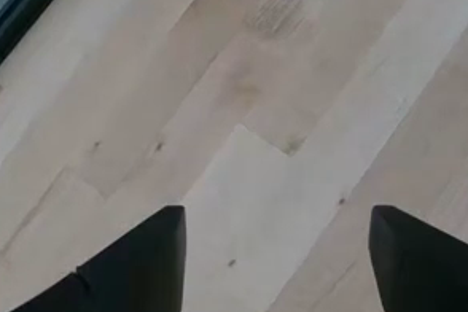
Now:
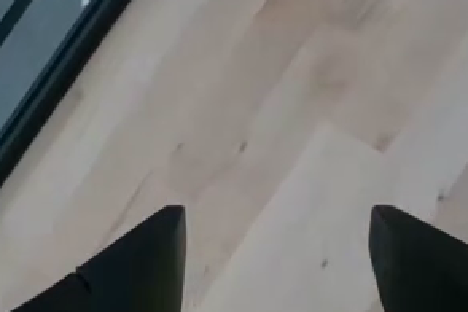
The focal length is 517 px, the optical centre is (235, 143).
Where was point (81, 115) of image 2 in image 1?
out of view
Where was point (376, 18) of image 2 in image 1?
[291, 29]
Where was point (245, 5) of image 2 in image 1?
[168, 9]
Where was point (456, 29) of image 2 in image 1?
[363, 44]
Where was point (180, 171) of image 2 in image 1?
[95, 169]
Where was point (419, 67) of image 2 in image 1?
[328, 78]
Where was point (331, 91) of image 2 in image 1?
[246, 97]
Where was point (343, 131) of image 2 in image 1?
[254, 135]
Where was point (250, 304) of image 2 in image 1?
hidden
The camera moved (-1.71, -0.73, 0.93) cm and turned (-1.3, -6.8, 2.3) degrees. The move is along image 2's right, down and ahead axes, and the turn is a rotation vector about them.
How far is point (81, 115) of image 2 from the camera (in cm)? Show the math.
Match in image 1: out of view, so can't triangulate
Estimated depth ≈ 43.5 cm
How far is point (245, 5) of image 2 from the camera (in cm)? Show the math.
Match in image 1: (168, 9)
Lens distortion: small
Without the rotation = (168, 9) rotated by (1.3, 6.8, -2.3) degrees = (224, -1)
Shift in x = 224 − 245 = -21 px
Pixels from centre = 224 − 235 = -11 px
Depth = (focal length × move right − pixels from centre × move ahead) / shift = (517 × (-1.71) − (-11) × 0.93) / (-21) = (-884.07 − (-10.23)) / (-21) = -873.84 / (-21) = 41.6 cm
